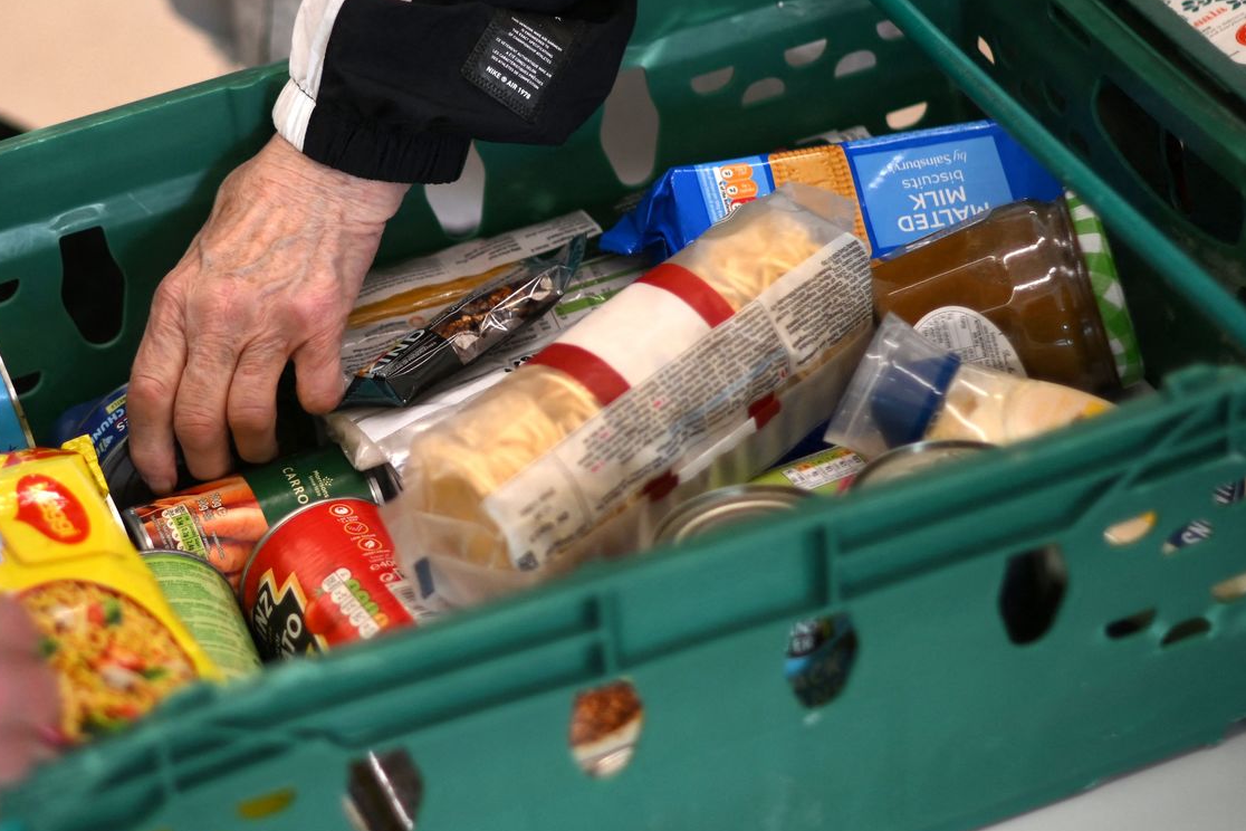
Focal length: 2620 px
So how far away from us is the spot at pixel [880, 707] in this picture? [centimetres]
Its depth is about 89.3 centimetres.

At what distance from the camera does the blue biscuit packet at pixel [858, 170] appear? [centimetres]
The camera is 108.7 centimetres from the blue biscuit packet at pixel [858, 170].

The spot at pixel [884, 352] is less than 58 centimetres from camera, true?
No

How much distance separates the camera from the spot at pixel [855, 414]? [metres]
It's about 0.990 metres away.

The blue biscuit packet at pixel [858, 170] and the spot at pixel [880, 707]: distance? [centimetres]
About 27.0 centimetres.

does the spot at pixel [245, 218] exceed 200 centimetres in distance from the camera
No

